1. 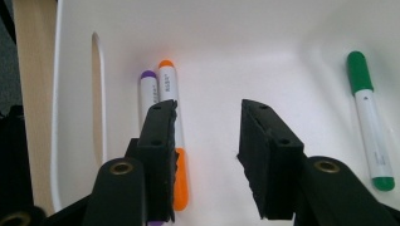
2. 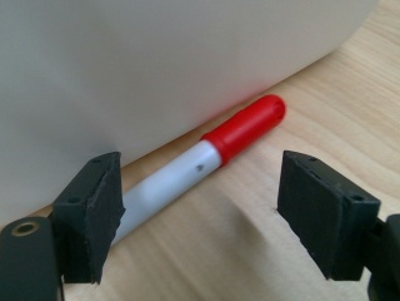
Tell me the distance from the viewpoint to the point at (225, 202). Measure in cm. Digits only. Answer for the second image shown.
12.4
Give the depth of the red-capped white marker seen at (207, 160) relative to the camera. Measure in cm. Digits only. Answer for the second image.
11.9
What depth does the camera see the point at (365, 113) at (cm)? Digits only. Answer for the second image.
15.5
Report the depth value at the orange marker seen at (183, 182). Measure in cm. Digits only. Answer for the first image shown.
21.8
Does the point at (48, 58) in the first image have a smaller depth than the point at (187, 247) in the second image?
no
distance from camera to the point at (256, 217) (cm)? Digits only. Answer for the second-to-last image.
22.2
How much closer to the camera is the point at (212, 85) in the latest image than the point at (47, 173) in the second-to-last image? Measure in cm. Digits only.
12.1
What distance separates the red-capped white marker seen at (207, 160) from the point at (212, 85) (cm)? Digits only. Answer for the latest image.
3.2
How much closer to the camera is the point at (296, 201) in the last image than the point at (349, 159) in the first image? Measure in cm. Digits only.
15.8
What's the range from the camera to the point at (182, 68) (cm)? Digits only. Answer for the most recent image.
8.7
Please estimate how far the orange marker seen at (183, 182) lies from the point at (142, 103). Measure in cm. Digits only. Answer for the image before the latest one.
7.6
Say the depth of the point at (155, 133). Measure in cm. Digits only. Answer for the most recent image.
10.9
